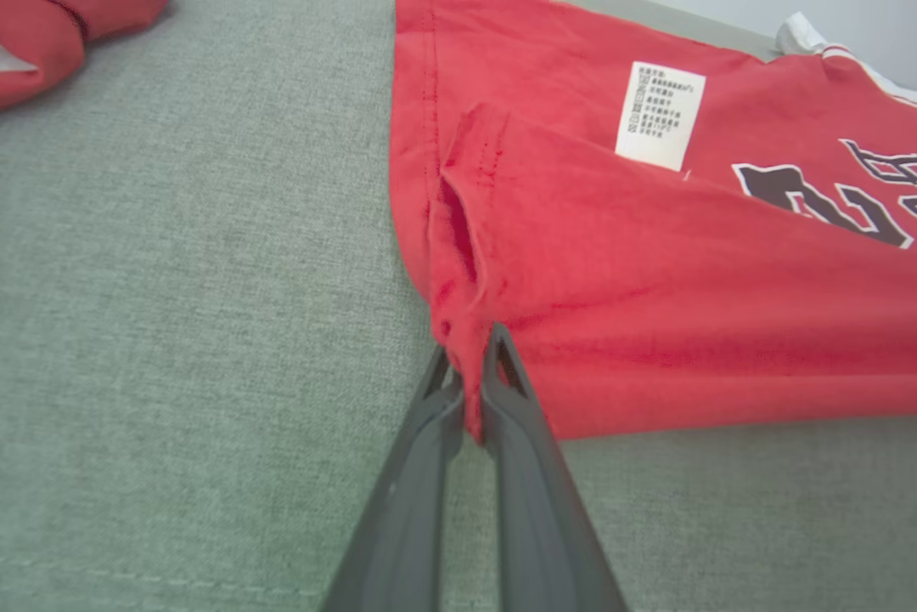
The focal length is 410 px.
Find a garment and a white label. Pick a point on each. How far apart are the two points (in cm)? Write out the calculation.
Garment: at (702, 308), depth ≈ 13.2 cm
White label: at (665, 90), depth ≈ 14.0 cm
Gap in the image plane ≈ 7.7 cm
Depth gap = 14.0 − 13.2 = 0.8 cm
Distance = √(gap in the image plane² + depth gap²) = √(7.7² + 0.8²) = 7.7 cm
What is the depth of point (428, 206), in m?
0.135
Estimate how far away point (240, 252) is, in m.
0.123
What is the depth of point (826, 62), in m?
0.242
